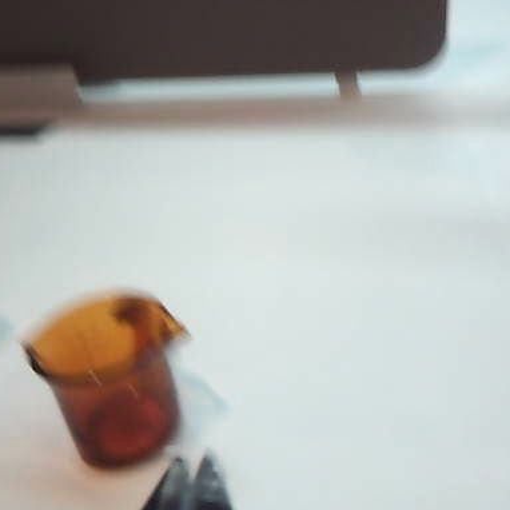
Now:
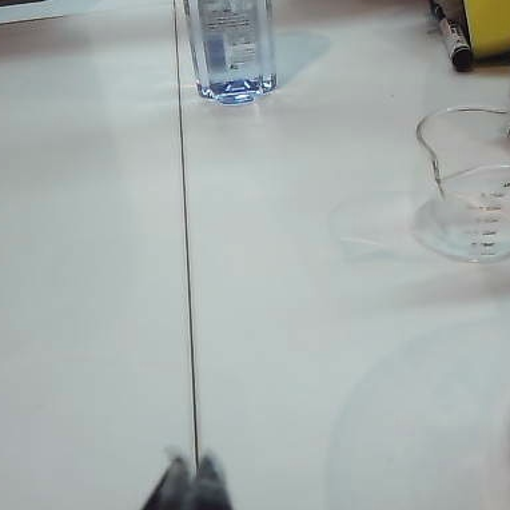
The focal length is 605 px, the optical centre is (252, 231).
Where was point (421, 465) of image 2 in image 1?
out of view
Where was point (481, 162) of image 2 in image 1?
out of view
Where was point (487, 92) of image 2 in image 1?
out of view
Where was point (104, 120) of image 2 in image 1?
[486, 205]
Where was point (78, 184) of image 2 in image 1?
[466, 271]
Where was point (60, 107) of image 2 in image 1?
[436, 183]
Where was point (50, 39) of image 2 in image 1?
[416, 111]
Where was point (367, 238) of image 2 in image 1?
out of view
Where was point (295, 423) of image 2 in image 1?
out of view
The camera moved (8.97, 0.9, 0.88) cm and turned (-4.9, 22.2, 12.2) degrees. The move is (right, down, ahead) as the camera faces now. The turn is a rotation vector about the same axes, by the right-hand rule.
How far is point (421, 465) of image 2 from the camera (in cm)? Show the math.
Same point in image 1: out of view, so can't triangulate
Estimated depth ~ 21.5 cm
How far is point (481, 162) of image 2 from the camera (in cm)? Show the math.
Same point in image 1: out of view, so can't triangulate
Estimated depth ~ 36.3 cm
